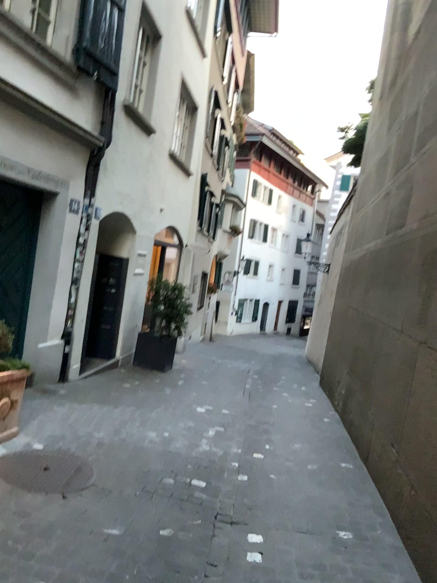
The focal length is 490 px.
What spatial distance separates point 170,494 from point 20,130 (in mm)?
3551

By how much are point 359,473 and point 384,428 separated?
563 mm

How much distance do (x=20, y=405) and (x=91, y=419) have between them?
0.71 m

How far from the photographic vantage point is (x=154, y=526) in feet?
9.49

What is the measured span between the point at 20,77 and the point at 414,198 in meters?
3.74

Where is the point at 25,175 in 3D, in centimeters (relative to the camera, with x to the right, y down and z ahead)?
(-187, -107, 475)

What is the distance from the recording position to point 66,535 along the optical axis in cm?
261

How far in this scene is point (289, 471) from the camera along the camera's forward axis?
165 inches

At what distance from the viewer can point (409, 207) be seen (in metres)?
4.69

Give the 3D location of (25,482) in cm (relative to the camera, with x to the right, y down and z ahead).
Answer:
(-124, 127, 314)

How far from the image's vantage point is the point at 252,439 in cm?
497

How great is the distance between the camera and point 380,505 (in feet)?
12.1

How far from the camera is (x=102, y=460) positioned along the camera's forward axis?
3766 mm

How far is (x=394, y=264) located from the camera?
4.91 metres

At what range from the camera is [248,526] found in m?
3.10

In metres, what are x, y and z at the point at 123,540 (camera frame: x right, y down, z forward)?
(-0.52, 1.39, 2.67)
